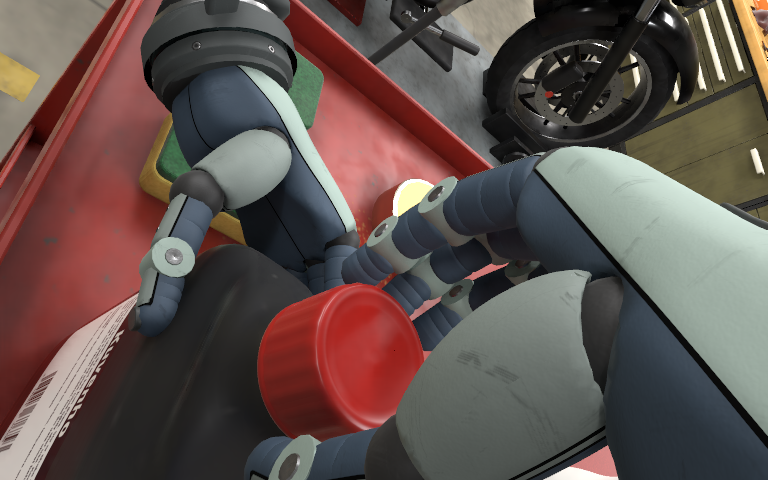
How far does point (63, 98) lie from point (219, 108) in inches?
18.02

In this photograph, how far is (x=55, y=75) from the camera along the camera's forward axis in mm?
1263

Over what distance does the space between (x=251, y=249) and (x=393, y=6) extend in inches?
58.54

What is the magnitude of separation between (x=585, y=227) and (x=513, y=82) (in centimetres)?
205.8

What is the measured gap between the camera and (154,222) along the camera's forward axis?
36.8 cm

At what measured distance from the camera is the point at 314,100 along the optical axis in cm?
46.5

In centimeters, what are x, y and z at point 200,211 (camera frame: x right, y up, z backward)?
(-6.3, 1.0, -20.4)

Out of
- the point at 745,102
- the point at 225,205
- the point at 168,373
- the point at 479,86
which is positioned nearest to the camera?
the point at 168,373

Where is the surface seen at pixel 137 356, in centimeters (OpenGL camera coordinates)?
(-7.7, -3.6, -18.4)

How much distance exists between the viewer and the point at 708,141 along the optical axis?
315.9 cm

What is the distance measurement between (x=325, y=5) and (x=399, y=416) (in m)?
1.781

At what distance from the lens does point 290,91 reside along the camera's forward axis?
1.472ft

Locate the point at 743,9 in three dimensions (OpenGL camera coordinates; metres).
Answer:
(2.025, 1.298, -3.328)

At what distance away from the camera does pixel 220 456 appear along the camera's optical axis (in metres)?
0.152

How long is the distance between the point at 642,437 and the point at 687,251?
0.076 feet

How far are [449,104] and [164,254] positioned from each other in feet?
6.355

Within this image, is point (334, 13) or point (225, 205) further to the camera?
point (334, 13)

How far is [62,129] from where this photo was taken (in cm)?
31.5

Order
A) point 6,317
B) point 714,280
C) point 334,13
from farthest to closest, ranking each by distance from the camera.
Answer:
point 334,13 → point 6,317 → point 714,280

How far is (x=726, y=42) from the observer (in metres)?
3.370

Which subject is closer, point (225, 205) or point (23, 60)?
point (225, 205)

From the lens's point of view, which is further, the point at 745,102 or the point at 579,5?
the point at 745,102

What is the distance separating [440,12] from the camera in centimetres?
141.4
